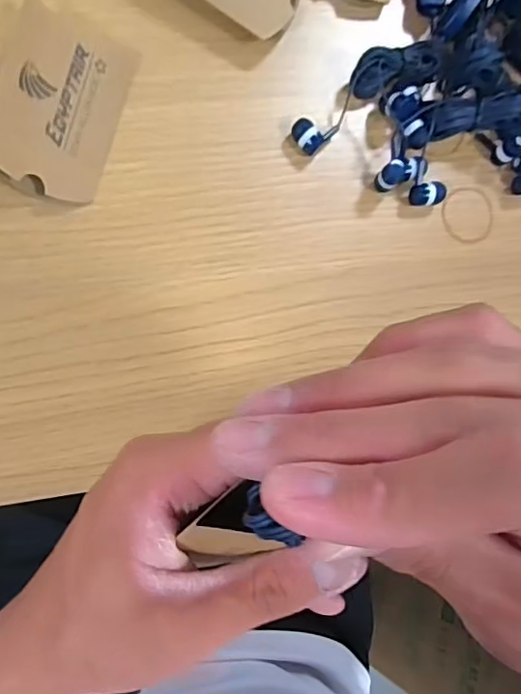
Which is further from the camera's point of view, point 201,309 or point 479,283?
point 479,283

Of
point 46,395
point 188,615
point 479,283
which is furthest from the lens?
point 479,283

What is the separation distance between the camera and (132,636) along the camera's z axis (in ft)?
0.50

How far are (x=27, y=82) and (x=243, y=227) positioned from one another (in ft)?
0.41

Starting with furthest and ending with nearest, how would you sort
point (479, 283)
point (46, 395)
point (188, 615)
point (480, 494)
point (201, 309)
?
point (479, 283) > point (201, 309) > point (46, 395) > point (188, 615) > point (480, 494)

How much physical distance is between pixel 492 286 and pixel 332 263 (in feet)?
0.33

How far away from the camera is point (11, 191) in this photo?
0.955 feet

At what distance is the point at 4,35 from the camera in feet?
1.03

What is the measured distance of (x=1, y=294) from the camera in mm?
280

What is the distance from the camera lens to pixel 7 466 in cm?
25.9

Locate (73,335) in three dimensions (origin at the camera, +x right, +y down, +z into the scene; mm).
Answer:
(-98, -4, 286)

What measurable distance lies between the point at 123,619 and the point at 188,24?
0.31 m

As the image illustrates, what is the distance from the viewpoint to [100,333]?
29.0 centimetres

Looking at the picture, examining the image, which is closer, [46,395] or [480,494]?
[480,494]

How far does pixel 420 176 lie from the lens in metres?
0.35

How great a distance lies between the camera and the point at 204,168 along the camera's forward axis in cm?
32.4

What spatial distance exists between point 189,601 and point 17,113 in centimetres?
24.8

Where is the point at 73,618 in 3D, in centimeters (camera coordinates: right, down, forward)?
(-5.9, 8.6, 15.7)

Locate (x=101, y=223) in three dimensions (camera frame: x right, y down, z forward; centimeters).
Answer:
(-8.5, -6.2, 30.3)

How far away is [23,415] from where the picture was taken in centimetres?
26.9

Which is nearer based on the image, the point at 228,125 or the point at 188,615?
the point at 188,615

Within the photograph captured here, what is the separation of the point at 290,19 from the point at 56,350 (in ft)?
0.71

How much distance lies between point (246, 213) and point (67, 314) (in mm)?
111
